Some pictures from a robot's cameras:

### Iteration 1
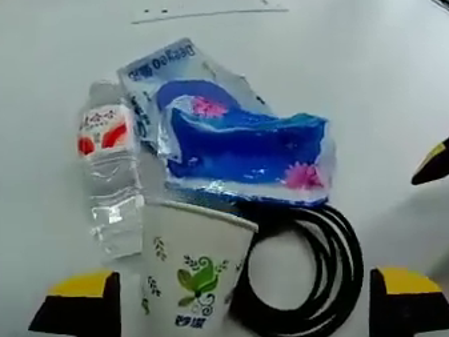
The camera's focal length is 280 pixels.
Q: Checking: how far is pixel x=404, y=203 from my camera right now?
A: About 9.9 in.
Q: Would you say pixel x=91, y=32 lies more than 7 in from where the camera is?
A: Yep.

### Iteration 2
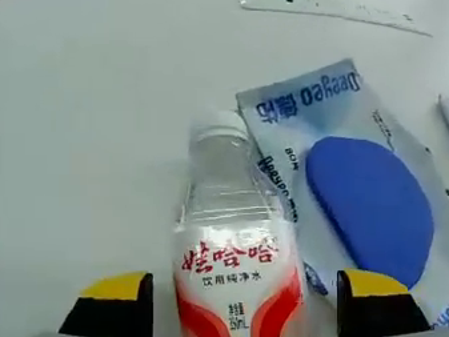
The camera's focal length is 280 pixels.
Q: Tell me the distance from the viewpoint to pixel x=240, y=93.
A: About 7.1 in.
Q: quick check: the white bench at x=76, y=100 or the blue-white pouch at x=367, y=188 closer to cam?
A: The blue-white pouch.
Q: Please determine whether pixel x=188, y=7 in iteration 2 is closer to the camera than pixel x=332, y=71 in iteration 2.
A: Nope.

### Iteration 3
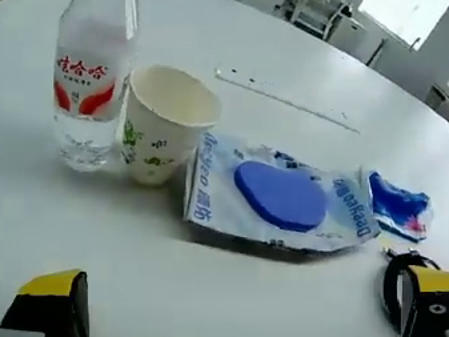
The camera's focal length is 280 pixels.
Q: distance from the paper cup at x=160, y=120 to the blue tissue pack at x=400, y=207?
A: About 13.7 in.
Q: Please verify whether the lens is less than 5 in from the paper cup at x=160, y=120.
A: Nope.
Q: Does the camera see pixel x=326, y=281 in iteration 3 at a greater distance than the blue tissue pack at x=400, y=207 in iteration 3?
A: Nope.
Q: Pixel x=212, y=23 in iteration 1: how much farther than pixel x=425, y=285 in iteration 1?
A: About 13.1 in.
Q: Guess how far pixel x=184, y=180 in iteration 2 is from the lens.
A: About 6.8 in.
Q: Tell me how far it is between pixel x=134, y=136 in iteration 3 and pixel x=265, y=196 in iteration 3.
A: About 5.2 in.
